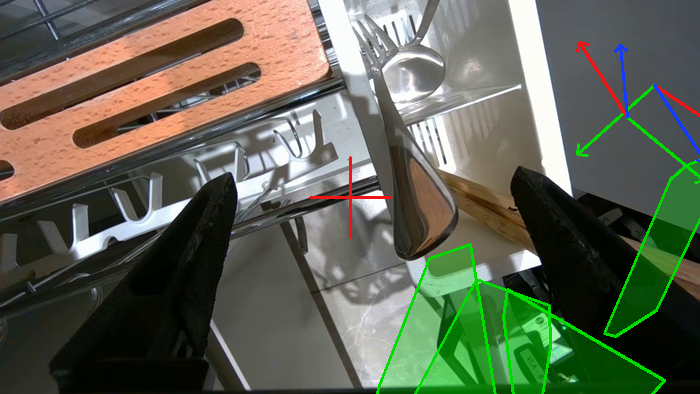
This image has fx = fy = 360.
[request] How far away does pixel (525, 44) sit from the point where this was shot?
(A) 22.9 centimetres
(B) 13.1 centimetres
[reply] B
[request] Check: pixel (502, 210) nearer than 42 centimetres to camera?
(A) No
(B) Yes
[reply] B
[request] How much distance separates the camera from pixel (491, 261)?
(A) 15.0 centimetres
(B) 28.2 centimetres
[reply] A
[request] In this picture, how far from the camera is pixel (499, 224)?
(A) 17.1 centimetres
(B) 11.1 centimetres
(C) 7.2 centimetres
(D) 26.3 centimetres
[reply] A
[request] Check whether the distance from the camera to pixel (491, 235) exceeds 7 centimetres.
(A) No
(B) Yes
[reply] B
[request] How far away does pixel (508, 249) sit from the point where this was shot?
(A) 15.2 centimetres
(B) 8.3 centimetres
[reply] A
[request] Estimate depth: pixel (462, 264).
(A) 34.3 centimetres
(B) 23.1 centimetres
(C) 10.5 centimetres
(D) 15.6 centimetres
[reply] D
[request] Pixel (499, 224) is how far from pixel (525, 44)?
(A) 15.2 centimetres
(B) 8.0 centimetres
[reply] B
